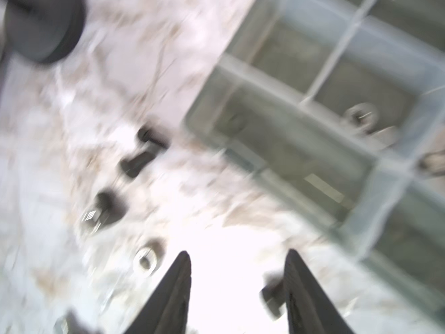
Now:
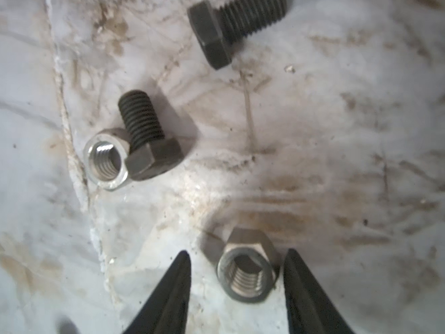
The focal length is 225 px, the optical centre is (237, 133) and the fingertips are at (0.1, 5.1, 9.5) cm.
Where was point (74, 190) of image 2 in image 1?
[76, 238]
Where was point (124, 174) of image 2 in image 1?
[98, 224]
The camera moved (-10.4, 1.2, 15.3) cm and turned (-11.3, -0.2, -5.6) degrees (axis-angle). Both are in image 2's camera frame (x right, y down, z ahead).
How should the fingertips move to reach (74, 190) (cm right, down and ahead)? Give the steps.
In image 1: (76, 238)
Lens distortion: small, but non-square pixels can throw off triangulation
Depth ≈ 12.0 cm
Right of the camera ≈ -8.7 cm
Down from the camera ≈ 2.8 cm
Offset = (right, down, depth) - fingertips = (-8.7, 2.8, 12.0) - (0.1, 5.1, 9.5) = (-8.8, -2.3, 2.5) cm
Between the fingers? no
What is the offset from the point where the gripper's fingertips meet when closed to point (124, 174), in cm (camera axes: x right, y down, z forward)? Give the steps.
In image 1: (98, 224)
Lens distortion: small, but non-square pixels can throw off triangulation
Depth ≈ 9.7 cm
Right of the camera ≈ -4.9 cm
Down from the camera ≈ 1.6 cm
Offset = (right, down, depth) - fingertips = (-4.9, 1.6, 9.7) - (0.1, 5.1, 9.5) = (-5.0, -3.5, 0.2) cm
Between the fingers? no
